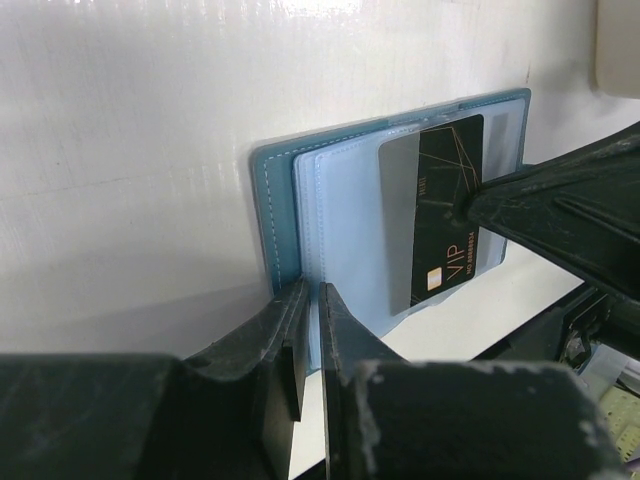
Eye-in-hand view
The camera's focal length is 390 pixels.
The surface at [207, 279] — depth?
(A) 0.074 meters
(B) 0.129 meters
(B)
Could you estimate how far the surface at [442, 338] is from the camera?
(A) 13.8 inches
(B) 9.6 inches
(B)
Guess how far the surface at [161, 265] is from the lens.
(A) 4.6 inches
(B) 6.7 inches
(A)
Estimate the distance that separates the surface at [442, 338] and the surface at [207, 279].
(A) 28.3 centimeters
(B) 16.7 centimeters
(B)
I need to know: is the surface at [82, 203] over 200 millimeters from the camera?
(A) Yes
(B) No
(B)
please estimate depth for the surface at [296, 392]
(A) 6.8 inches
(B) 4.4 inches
(B)
